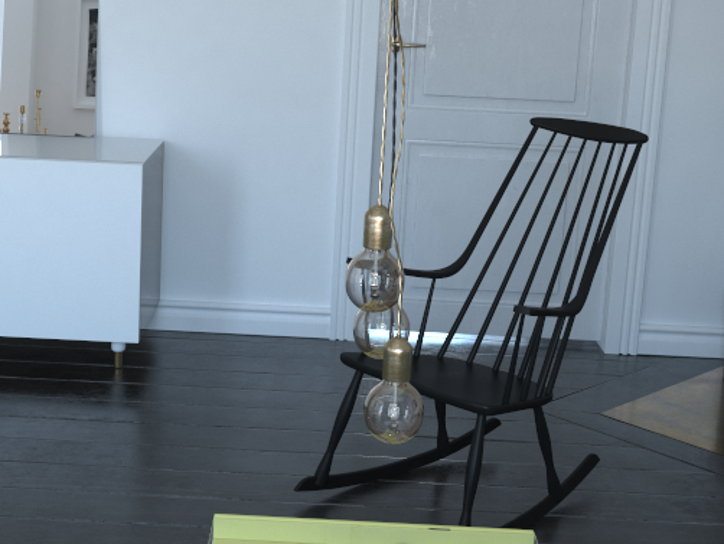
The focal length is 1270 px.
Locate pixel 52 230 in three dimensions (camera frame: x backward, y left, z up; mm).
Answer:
(-4182, 1029, 139)

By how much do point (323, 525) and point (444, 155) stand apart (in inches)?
231

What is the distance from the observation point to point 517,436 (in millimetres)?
4002

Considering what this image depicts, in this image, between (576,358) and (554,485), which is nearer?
(554,485)

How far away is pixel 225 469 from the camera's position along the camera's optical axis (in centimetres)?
361

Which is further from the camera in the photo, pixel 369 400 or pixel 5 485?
pixel 5 485

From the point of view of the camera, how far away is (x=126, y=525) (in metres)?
3.24

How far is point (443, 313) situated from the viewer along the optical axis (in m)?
4.93

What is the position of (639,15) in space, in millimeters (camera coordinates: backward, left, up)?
(-4578, -1000, 927)

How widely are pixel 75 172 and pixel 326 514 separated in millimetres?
1493

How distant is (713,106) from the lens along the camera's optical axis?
4698 millimetres

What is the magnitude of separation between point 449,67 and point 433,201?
509mm

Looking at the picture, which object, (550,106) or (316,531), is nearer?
(550,106)

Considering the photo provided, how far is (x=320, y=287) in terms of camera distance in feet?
15.9

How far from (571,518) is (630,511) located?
0.18m

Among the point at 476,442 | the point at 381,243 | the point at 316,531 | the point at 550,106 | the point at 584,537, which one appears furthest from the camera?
the point at 316,531

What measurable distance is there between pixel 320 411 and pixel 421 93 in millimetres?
1324

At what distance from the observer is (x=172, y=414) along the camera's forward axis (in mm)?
3993

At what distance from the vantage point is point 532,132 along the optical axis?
3714mm

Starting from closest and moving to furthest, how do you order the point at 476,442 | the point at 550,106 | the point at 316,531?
the point at 476,442, the point at 550,106, the point at 316,531

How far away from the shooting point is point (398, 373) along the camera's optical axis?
155 cm

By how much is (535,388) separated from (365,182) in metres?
1.51

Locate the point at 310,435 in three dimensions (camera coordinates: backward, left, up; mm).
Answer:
(-3905, 157, -494)
